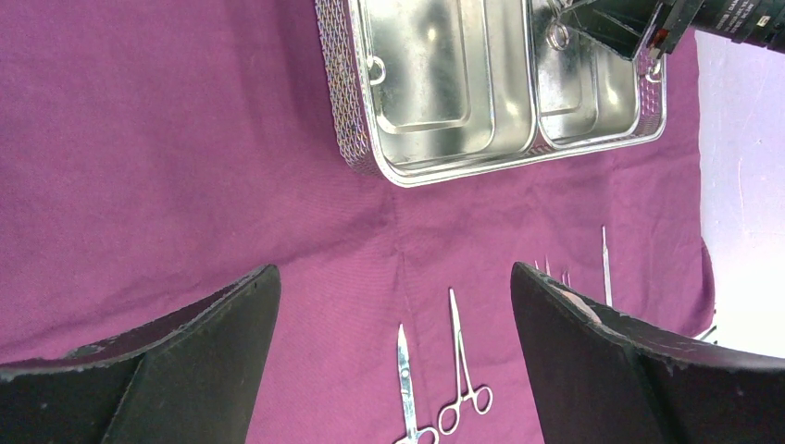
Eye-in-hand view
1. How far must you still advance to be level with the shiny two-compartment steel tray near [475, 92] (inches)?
9 in.
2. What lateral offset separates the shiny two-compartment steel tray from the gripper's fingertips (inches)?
3 in right.
